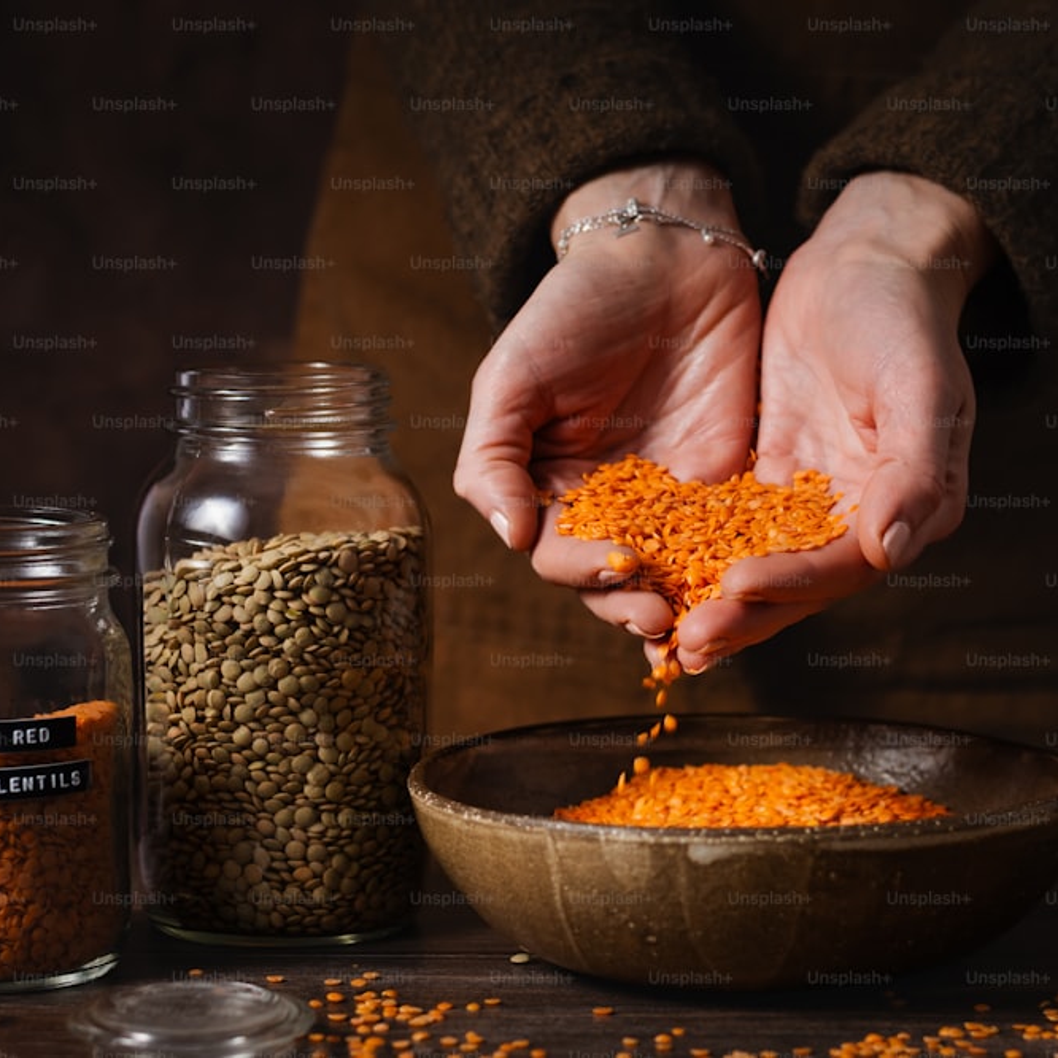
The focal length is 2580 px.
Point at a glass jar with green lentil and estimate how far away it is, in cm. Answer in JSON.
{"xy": [280, 660], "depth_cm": 75.2}
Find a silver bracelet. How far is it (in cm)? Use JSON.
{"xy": [656, 216], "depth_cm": 89.4}
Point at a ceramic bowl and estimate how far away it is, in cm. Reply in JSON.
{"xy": [756, 868], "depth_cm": 68.0}
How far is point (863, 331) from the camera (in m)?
0.826
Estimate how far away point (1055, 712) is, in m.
1.021
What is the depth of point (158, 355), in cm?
106.0
